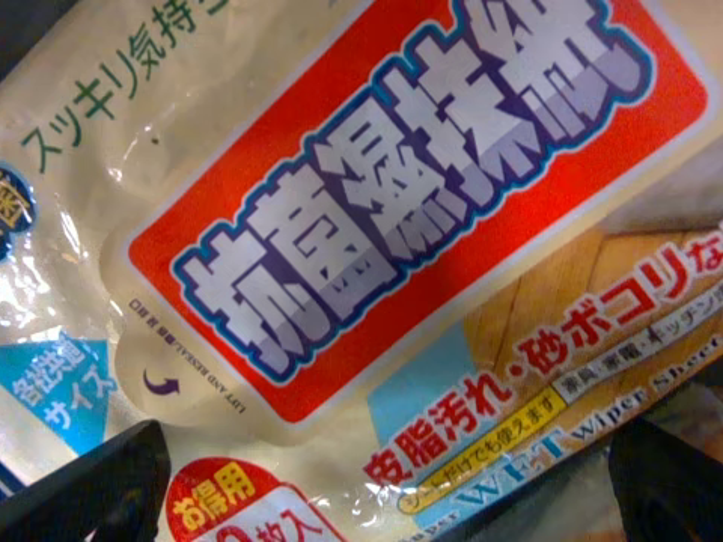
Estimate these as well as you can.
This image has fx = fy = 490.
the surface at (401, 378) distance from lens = 8.3 cm.
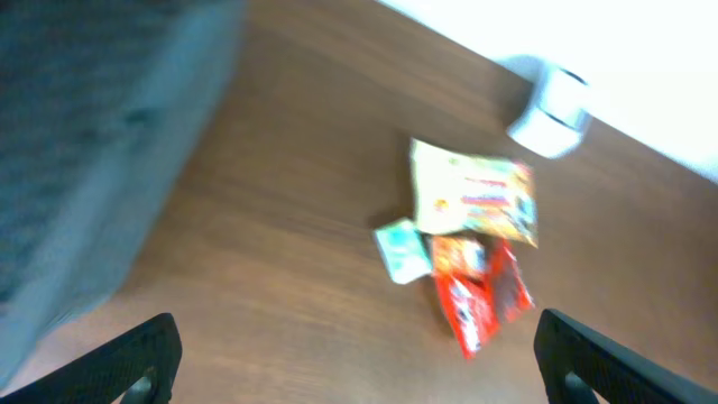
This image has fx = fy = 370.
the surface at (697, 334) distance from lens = 66.8 cm.
